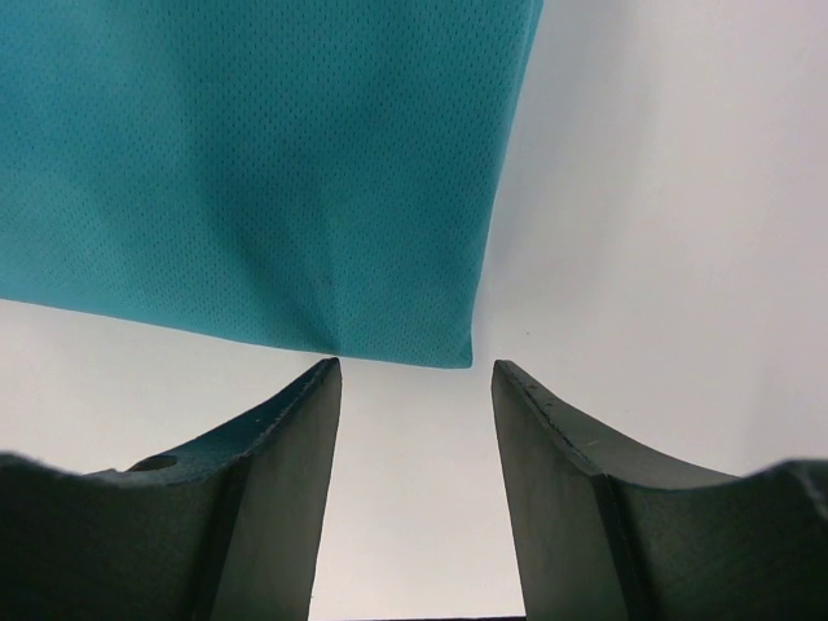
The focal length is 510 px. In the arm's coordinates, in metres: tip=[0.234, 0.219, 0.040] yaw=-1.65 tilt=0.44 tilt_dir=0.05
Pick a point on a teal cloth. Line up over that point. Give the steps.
Teal cloth: pixel (251, 171)
Where the gripper would land: (417, 356)
Gap right in the image ≈ -0.039 m
Gap up in the image ≈ 0.058 m
Image right, in the arm's axes = (cos(yaw), sin(yaw)) = (cos(-1.65), sin(-1.65)) = (-0.079, -0.997)
Image up, in the arm's axes = (-sin(yaw), cos(yaw)) = (0.997, -0.079)
Move = gap right · image right + gap up · image up = -0.039 · (-0.079, -0.997) + 0.058 · (0.997, -0.079) = (0.061, 0.034) m
Target = tip + move = (0.234, 0.219) + (0.061, 0.034) = (0.295, 0.253) m
Distance to move = √(0.061² + 0.034²) = 0.070 m
Lined up already (within 0.02 m)? 0.070 ≥ 0.02, so no
